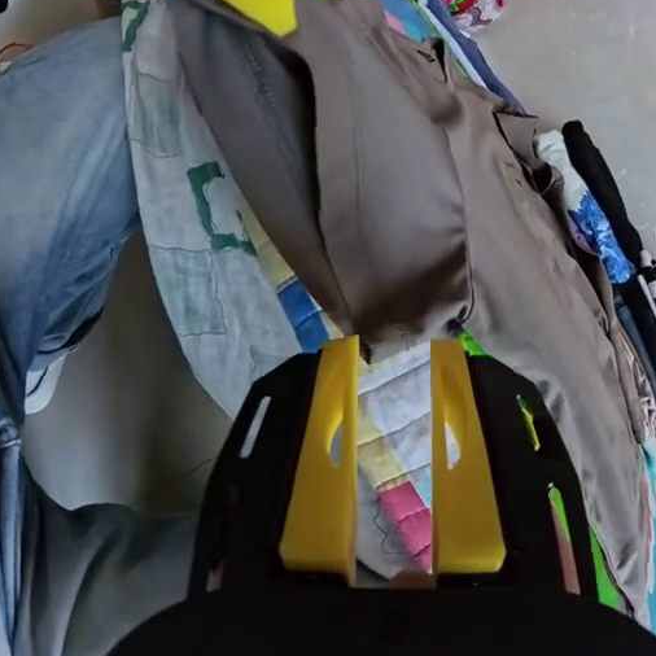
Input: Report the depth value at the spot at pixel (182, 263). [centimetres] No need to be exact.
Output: 38 cm from the camera.
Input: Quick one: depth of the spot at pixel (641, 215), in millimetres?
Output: Close to 990 mm.
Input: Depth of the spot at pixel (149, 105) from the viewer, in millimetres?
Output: Its depth is about 350 mm.
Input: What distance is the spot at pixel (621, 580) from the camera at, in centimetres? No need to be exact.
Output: The spot at pixel (621, 580) sits about 31 cm away.
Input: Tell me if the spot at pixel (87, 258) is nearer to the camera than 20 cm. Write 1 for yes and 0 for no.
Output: 0
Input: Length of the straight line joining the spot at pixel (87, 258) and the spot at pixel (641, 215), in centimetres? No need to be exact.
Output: Around 159 cm, point to point.
